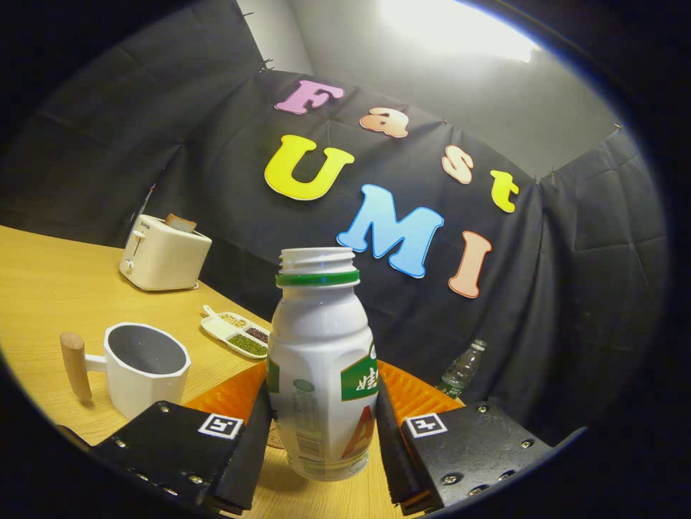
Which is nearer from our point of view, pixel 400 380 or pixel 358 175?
pixel 400 380

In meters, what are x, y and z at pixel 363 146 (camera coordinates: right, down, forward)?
(0.086, -0.548, 0.896)

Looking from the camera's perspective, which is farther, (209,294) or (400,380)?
(209,294)

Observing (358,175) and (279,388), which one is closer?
(279,388)

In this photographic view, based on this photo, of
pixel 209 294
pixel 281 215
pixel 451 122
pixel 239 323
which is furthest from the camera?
pixel 451 122

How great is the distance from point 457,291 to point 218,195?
1.030m

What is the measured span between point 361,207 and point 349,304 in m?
0.786

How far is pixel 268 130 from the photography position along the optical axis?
877 mm

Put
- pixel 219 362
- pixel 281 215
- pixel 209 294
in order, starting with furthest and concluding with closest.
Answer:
pixel 281 215 → pixel 209 294 → pixel 219 362

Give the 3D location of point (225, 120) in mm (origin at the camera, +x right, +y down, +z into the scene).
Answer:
(-574, -813, 866)

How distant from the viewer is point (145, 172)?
0.705m

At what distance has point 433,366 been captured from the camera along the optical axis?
78.1 centimetres

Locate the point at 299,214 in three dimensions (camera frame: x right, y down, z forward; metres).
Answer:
(-0.163, -0.188, 0.826)

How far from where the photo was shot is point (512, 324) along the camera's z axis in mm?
754

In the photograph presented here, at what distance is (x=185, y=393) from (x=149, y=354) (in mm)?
135

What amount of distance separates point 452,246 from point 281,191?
697 millimetres

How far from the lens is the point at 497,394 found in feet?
1.999

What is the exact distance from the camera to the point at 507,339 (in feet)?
2.415

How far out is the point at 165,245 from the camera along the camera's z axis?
405mm

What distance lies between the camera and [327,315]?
3.74 inches

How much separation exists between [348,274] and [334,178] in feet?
2.764

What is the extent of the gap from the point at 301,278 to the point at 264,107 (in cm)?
125.2

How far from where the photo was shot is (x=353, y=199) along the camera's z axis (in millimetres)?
850
